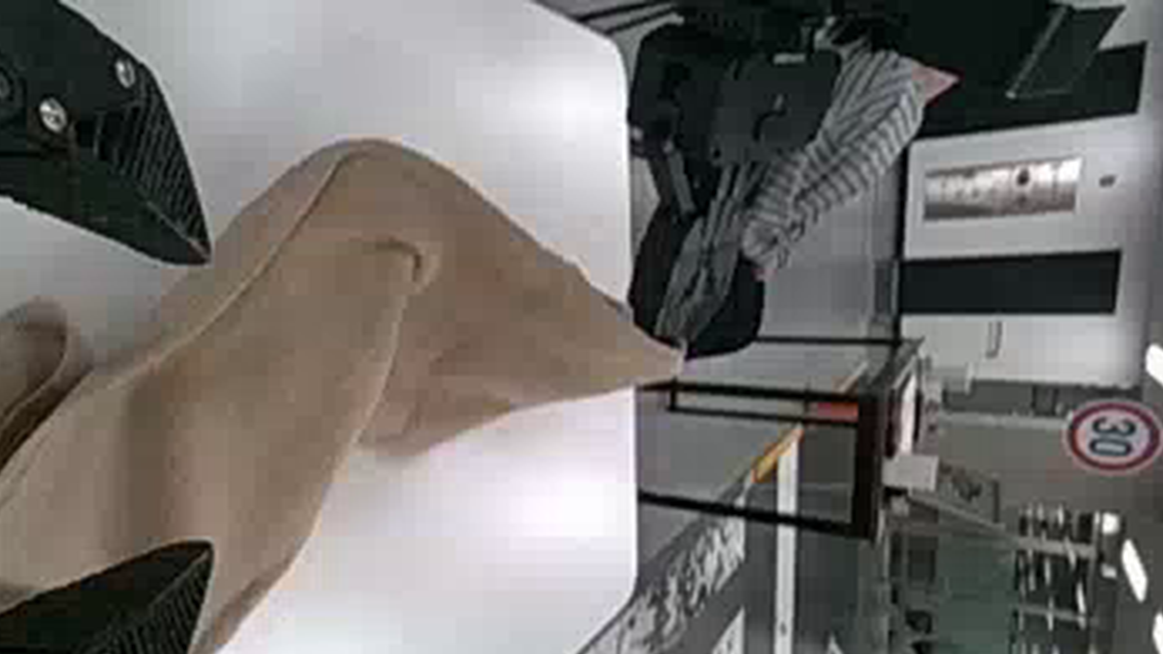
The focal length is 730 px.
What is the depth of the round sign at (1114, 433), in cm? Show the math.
Real size ≈ 43.4 cm
Opposite edges: (1114, 400), (1114, 471)
Size in the image = 471 - 400 = 71 px
Distance = focal length * real size / size in the image = 730 * 43.4 / 71 = 446.2 cm
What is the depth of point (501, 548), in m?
0.609
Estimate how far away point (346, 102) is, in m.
0.445
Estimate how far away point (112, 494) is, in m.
0.315
